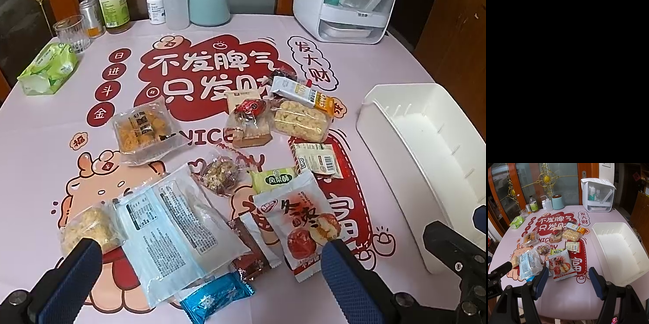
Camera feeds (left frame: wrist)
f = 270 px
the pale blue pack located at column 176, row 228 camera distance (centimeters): 29.7
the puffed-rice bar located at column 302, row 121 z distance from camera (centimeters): 39.0
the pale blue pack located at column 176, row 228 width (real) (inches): 4.8
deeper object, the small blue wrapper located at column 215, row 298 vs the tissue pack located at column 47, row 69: tissue pack
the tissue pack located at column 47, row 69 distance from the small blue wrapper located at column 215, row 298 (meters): 0.561
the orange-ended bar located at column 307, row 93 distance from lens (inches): 17.0
